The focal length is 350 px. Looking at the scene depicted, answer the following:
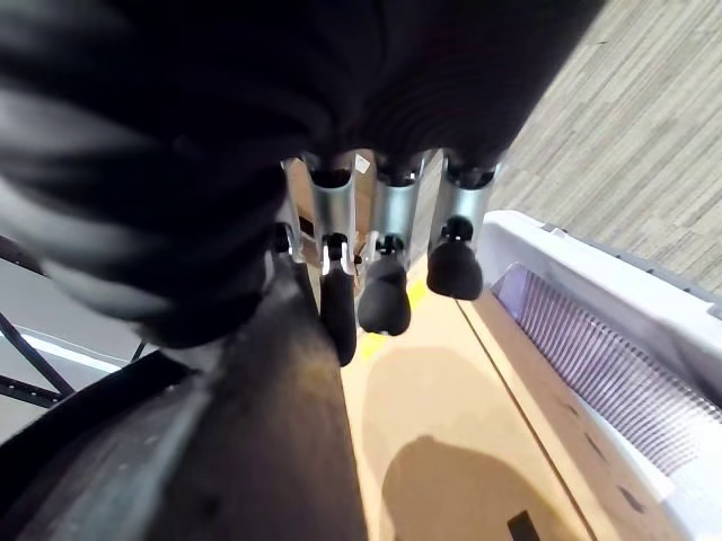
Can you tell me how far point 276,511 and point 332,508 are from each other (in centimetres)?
1.7

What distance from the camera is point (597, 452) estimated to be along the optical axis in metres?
0.20

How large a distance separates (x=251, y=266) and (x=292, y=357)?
0.03 meters

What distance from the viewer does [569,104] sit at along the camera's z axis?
1014 mm

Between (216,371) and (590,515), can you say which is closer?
(216,371)

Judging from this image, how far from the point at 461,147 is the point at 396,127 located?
21mm

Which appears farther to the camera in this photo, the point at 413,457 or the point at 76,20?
the point at 413,457

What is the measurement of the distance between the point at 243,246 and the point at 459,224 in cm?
8.2

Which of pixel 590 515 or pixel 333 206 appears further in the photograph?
pixel 590 515

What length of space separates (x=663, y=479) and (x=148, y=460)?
290 millimetres

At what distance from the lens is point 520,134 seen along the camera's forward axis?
3.711 feet

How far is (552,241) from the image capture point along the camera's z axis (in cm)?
29.1

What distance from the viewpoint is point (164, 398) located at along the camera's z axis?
63 millimetres

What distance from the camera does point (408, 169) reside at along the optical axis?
10.1 centimetres

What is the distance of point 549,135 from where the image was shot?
102.4 cm

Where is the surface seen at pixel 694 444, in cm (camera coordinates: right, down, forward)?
(20.4, 9.2, 20.6)

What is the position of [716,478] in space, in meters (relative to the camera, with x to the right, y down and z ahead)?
(0.202, 0.104, 0.190)

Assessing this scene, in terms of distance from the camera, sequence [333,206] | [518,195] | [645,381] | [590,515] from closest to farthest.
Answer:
[333,206] → [590,515] → [645,381] → [518,195]

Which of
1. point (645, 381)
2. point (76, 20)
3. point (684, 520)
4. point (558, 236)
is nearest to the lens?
point (76, 20)

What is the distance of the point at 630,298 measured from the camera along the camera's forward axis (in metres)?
0.21

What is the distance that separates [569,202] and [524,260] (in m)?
0.69

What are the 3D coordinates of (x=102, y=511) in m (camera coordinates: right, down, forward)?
(-0.032, 0.029, 0.047)

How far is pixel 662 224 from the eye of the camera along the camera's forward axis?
26.60 inches
